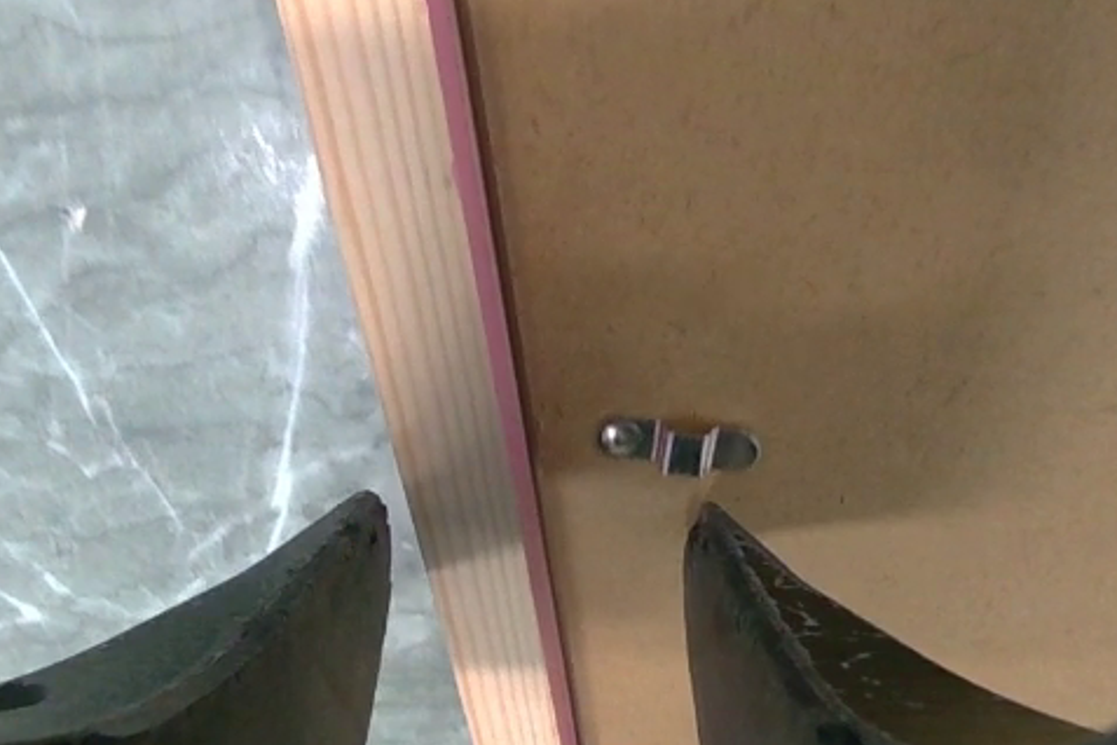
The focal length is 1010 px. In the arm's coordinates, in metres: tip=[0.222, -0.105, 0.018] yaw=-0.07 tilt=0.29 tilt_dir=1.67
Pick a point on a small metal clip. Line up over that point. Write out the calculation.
Small metal clip: at (677, 448)
Where the gripper would land: (539, 496)
Offset right in the image ≈ 0.021 m
Offset up in the image ≈ 0.007 m
Image right, in the arm's axes = (cos(yaw), sin(yaw)) = (cos(-0.07), sin(-0.07)) = (0.998, -0.070)
Image up, in the arm's axes = (-sin(yaw), cos(yaw)) = (0.070, 0.998)
Move = offset right × image right + offset up × image up = 0.021 × (0.998, -0.070) + 0.007 × (0.070, 0.998) = (0.021, 0.006) m
New position = tip + move = (0.222, -0.105) + (0.021, 0.006) = (0.243, -0.099) m
Distance to move = √(0.021² + 0.006²) = 0.022 m
Lined up already (within 0.02 m)? 0.022 ≥ 0.02, so no
